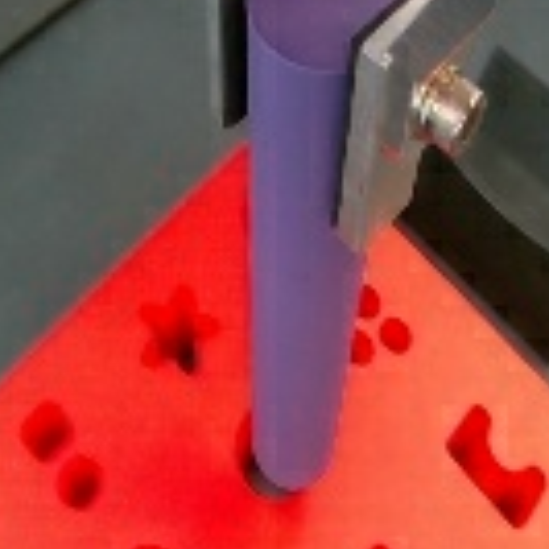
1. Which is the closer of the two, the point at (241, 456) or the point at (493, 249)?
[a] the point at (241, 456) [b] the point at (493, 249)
a
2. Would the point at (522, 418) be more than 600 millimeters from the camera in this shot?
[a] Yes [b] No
b
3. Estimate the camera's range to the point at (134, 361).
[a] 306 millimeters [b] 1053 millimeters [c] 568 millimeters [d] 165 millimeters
a
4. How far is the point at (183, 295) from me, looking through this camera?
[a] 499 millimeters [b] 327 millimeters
b
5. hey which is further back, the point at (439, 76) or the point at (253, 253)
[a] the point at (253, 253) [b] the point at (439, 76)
a
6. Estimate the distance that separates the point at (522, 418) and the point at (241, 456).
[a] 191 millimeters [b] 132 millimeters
b
